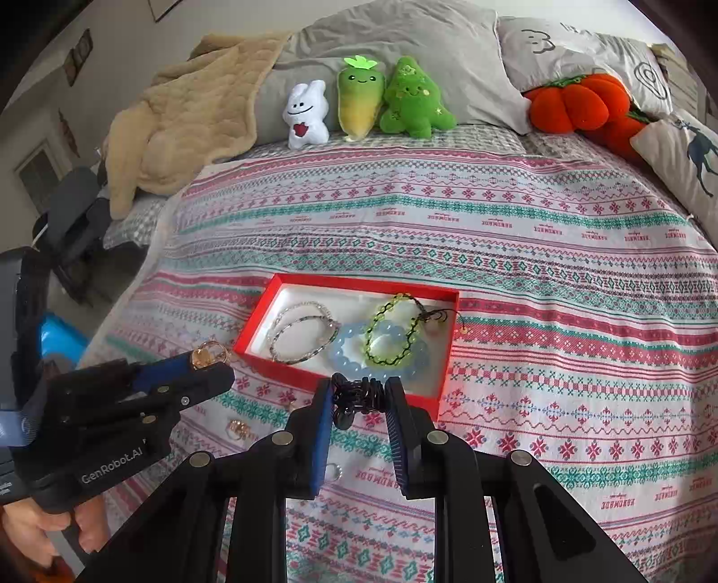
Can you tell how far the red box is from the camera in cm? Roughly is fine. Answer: 23 cm
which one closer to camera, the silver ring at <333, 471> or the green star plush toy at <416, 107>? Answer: The silver ring
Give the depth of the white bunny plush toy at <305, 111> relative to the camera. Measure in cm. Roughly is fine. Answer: 52 cm
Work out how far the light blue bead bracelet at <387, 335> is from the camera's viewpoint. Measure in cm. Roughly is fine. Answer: 22 cm
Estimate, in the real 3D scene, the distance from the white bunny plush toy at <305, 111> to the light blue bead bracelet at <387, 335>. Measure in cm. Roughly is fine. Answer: 60 cm
